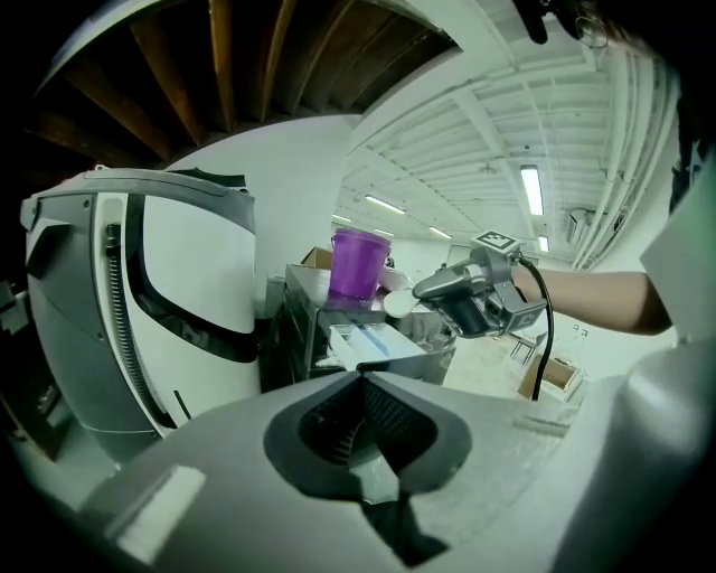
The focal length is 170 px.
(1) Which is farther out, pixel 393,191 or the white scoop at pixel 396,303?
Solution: Pixel 393,191.
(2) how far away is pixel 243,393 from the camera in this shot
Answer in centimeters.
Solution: 39.3 cm.
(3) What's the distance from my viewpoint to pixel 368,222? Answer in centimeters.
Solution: 530.5 cm.
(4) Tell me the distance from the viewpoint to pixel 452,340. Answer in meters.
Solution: 0.582 m.
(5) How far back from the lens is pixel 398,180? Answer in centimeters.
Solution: 282.8 cm.
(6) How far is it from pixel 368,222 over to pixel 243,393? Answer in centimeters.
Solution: 554.5 cm.
